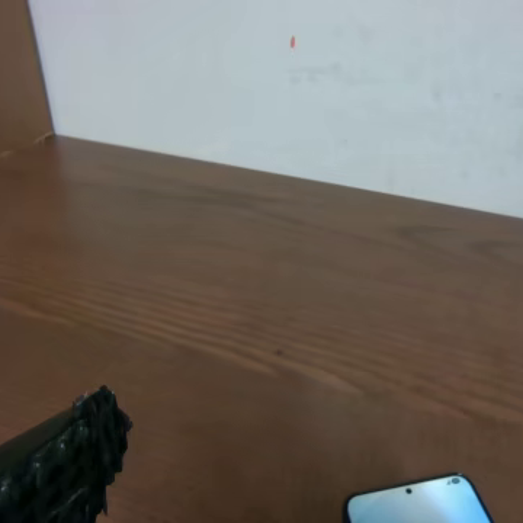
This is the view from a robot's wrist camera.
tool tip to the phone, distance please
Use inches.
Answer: Looks like 7.4 inches.
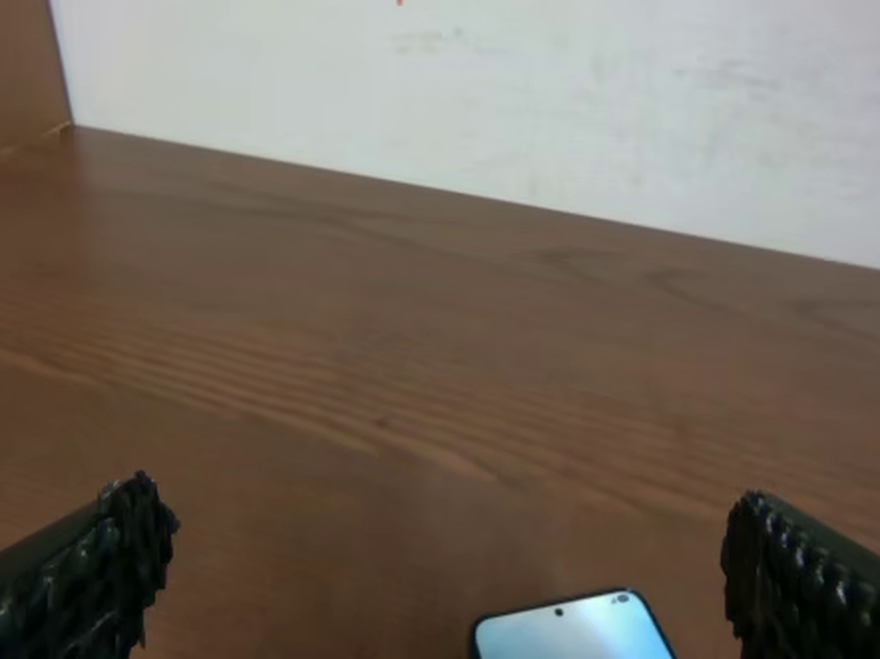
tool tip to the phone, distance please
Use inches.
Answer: Looks like 7.4 inches.
